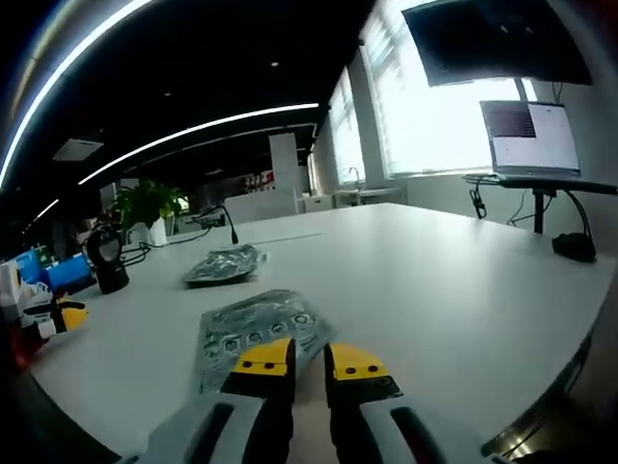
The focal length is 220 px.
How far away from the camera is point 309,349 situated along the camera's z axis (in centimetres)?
14.3

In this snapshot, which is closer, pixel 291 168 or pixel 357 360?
pixel 357 360

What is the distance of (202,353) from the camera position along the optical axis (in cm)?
15.6

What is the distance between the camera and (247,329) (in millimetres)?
179

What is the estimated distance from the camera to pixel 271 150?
500.4 centimetres

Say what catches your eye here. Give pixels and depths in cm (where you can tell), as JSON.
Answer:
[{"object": "scanner", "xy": [102, 259]}, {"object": "white table", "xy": [441, 291], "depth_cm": 20.3}, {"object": "stand", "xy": [539, 212]}, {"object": "silvery blister sheet", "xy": [252, 327], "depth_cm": 18.1}]

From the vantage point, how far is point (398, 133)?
172.4 cm

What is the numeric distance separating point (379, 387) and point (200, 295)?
28.8 cm

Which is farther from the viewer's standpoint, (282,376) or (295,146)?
(295,146)

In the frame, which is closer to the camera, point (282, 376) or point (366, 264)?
point (282, 376)

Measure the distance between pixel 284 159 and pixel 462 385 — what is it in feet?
17.757

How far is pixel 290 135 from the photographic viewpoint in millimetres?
5074

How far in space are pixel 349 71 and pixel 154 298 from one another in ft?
10.589

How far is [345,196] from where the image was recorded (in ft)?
7.743

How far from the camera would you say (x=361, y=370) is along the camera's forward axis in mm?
73

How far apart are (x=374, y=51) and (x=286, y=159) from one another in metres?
3.681

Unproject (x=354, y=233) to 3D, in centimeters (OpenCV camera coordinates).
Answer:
(11.1, 0.4, 53.7)

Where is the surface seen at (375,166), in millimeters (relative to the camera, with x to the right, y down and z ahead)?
(736, -734, 2326)
